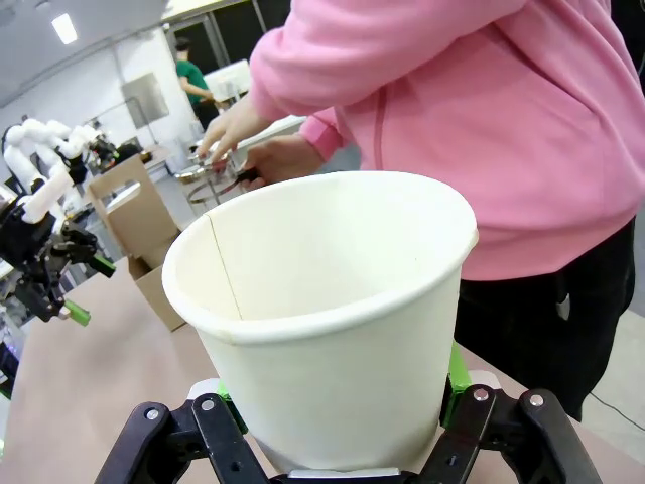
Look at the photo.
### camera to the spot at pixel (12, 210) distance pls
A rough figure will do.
31 centimetres

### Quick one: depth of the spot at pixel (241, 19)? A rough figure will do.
516 centimetres

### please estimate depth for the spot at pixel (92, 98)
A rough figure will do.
445 centimetres

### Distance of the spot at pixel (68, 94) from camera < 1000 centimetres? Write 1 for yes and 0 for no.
1

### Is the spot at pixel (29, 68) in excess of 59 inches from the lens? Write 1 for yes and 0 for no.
1

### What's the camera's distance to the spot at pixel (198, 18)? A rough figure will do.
485 centimetres

